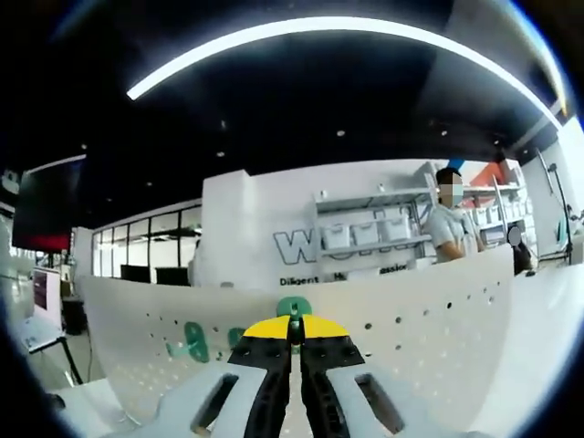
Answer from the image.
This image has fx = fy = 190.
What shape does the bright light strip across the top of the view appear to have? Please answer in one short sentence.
It appears as a long, curved arc.

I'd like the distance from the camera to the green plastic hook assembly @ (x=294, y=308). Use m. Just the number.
0.13

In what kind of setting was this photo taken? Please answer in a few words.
An indoor office or workshop

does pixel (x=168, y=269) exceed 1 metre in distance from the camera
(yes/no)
Yes

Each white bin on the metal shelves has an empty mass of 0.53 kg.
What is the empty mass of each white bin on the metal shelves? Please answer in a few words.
0.53 kg

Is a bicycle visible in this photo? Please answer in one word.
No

